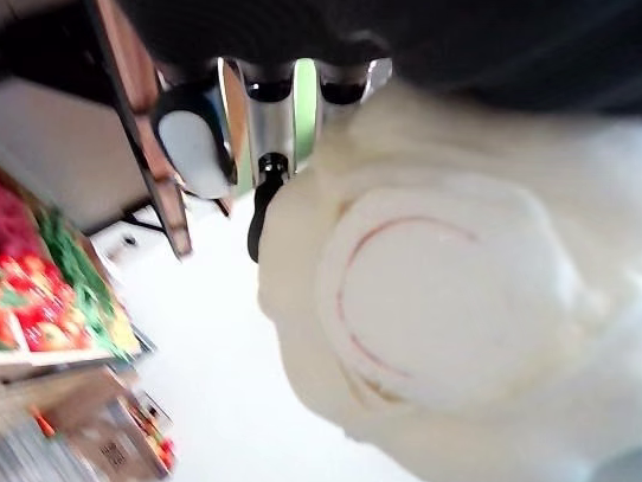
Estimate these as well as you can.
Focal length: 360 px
In this image, the depth of the surface at x=177, y=57 is roughly 8.5 centimeters.
The camera is separated from the surface at x=504, y=145 by 6.2 centimeters.
By my estimate, the surface at x=190, y=40 is 7.9 centimeters from the camera.
The distance between the lens and the surface at x=371, y=235 is 7.0 centimeters.
As the crow flies, the surface at x=371, y=235 to the surface at x=190, y=40 is 5.7 centimeters.
The distance separating the surface at x=140, y=13 and the surface at x=583, y=277 is roughly 9.5 centimeters.
Taking depth into account, the surface at x=504, y=145 and the surface at x=173, y=161 are 9.2 centimeters apart.
Of the surface at x=140, y=13 and the surface at x=173, y=161, the camera is farther from the surface at x=173, y=161.
